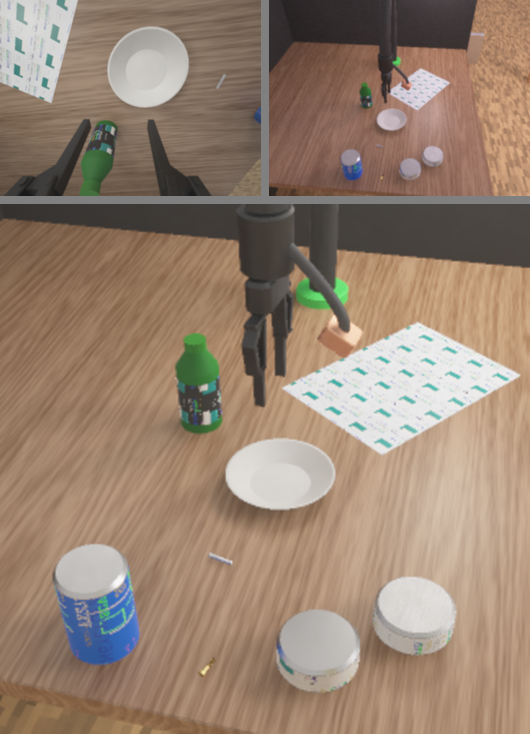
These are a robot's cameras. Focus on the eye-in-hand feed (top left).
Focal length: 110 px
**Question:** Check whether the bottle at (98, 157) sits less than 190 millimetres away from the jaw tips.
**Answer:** Yes

